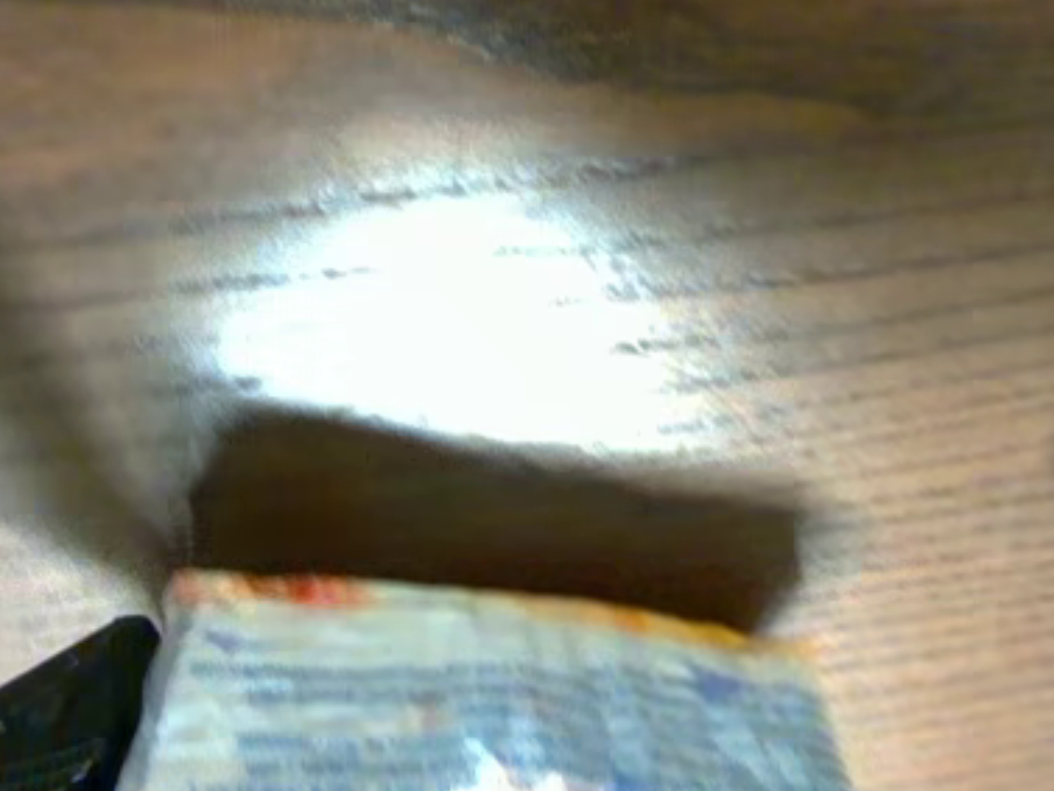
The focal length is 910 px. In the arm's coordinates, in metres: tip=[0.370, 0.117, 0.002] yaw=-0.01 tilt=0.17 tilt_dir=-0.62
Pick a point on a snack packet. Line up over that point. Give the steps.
Snack packet: at (381, 714)
Going straight down, the gripper lands at: (604, 675)
Offset right in the image ≈ -0.022 m
Offset up in the image ≈ 0.005 m (measured in the arm's xy plane; from this camera angle, the point appears below the landing spot)
Image right, in the arm's axes = (cos(yaw), sin(yaw)) = (cos(-0.01), sin(-0.01)) = (1.000, -0.010)
Image up, in the arm's axes = (-sin(yaw), cos(yaw)) = (0.010, 1.000)
Move = offset right × image right + offset up × image up = -0.022 × (1.000, -0.010) + 0.005 × (0.010, 1.000) = (-0.022, 0.005) m
New position = tip + move = (0.370, 0.117) + (-0.022, 0.005) = (0.348, 0.122) m
Distance to move = √((-0.022)² + 0.005²) = 0.023 m
Lined up already (within 0.02 m)? 0.023 ≥ 0.02, so no
